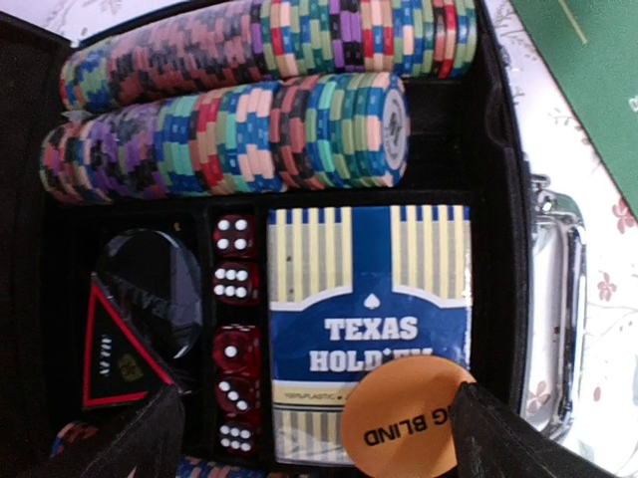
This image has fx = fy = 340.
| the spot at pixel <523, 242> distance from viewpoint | 0.088 meters |
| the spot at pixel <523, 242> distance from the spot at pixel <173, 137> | 0.114 meters |
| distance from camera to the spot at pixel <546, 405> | 0.111 meters |
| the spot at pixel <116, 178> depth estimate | 0.110 meters |
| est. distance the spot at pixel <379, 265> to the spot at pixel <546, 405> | 0.104 meters |
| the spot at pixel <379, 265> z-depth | 0.102 meters |
